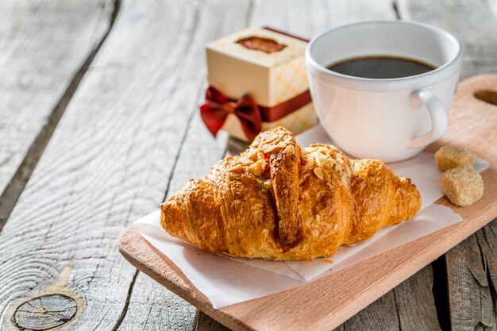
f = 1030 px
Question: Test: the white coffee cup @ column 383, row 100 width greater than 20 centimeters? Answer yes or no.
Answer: No.

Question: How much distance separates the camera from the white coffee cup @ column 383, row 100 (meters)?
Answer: 0.634 meters.

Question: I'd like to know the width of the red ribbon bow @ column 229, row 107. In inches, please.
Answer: 1.7 inches.

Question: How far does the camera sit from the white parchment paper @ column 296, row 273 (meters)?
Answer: 0.564 meters.

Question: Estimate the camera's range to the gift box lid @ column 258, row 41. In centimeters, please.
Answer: 73.8 centimeters.

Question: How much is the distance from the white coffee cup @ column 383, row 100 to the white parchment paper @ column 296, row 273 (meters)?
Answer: 0.134 meters.

